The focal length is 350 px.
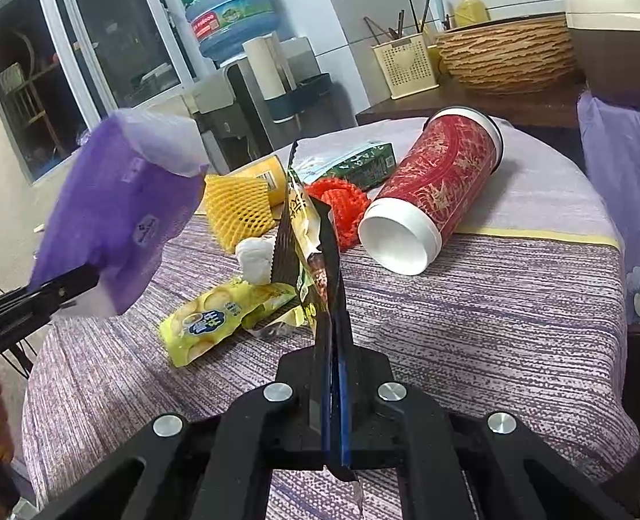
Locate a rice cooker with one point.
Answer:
(634,33)

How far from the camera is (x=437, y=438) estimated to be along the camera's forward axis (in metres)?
0.065

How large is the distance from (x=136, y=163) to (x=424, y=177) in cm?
20.7

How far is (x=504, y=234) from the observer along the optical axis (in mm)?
272

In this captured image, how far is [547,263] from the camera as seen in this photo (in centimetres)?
22.5

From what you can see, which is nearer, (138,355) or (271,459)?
(271,459)

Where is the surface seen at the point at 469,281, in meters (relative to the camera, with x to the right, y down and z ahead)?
(0.112, 0.017, 0.249)

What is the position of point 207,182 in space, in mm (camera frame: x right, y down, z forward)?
(-144, -97, 430)

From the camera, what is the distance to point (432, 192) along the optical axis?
0.256m

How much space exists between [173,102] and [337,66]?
586mm

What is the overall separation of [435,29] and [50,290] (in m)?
1.185

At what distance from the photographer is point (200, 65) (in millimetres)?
1081

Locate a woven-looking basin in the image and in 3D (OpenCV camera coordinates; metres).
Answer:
[504,53], at (0.332, -0.366, 0.492)

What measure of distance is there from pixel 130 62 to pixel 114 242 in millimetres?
1153

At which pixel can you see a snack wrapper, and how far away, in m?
(309,228), 0.133 m

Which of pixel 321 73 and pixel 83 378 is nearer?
pixel 83 378

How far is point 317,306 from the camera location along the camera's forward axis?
127mm

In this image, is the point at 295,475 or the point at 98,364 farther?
the point at 98,364

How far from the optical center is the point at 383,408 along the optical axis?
3.14 inches

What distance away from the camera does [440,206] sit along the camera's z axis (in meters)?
0.254
